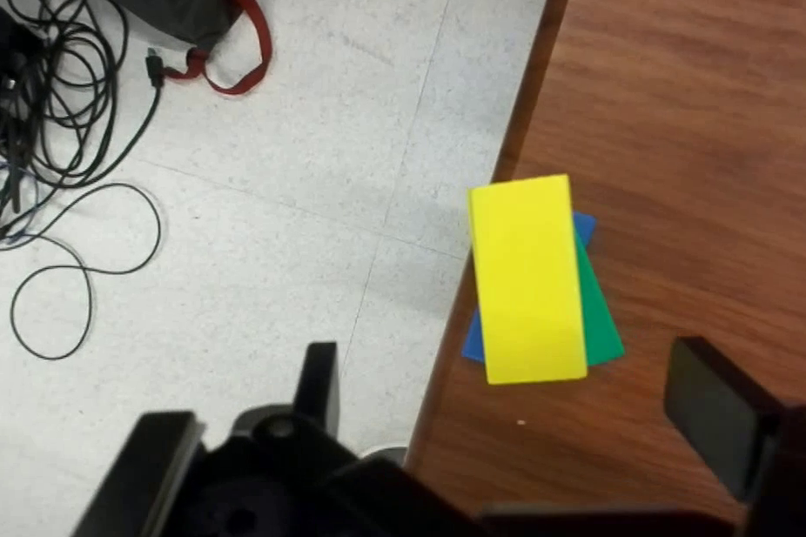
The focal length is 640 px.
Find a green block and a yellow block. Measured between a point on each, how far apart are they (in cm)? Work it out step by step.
Green block: pixel (599, 320), depth ~ 19.6 cm
Yellow block: pixel (529, 280), depth ~ 18.5 cm
Offset in the image plane ~ 2.7 cm
Depth offset = 19.6 - 18.5 = 1.1 cm
Straight-line distance = sqrt(offset in the image plane**2 + depth offset**2) = sqrt(2.7**2 + 1.1**2) = 2.9 cm
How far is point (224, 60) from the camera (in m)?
1.046
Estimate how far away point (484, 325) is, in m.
0.189
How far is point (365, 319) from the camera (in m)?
1.055
